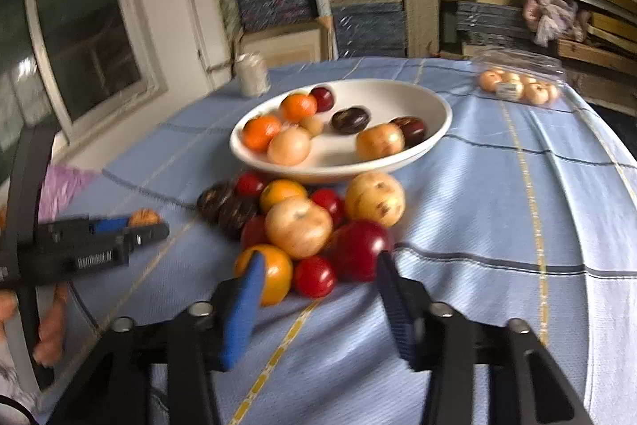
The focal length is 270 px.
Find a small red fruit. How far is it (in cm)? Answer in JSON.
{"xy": [314, 275], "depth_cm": 16.4}
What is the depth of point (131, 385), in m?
0.042
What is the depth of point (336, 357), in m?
0.135
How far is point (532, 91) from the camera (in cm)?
32.8
